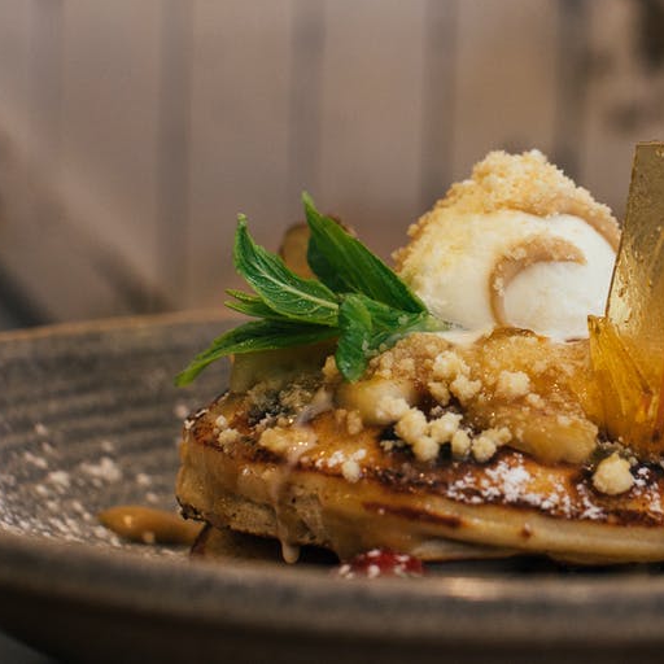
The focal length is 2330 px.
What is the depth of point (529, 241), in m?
0.47
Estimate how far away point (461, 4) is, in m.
1.07
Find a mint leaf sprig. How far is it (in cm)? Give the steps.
Position in the image: (317, 301)
Edge pixels: (227, 305), (419, 298)
Size in pixels = √((419 − 227)² + (305 − 298)²) = 192 px
Real size ≈ 3.7 cm
Distance = focal length × real size ÷ size in pixels = 2330 × 3.7 ÷ 192 = 44.9 cm
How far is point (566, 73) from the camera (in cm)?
107.9
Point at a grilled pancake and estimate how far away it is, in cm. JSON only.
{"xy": [481, 496], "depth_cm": 41.6}
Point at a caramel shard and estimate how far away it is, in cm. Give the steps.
Position in the image: (655, 274)
Edge pixels: (642, 448), (660, 143)
Size in pixels = √((660 − 642)² + (448 − 143)²) = 306 px
Real size ≈ 5.8 cm
Distance = focal length × real size ÷ size in pixels = 2330 × 5.8 ÷ 306 = 44.2 cm
